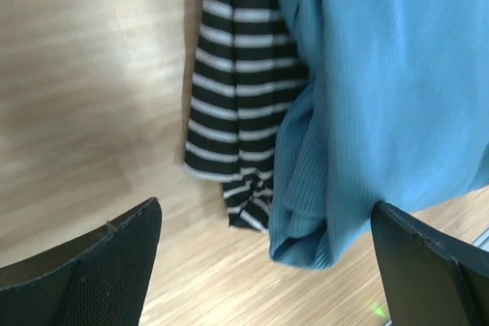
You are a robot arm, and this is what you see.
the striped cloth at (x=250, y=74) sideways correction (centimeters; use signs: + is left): +0.8
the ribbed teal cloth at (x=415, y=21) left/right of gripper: right
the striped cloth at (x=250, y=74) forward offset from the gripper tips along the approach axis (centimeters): 4.5
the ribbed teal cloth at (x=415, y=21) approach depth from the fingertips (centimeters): 5.5
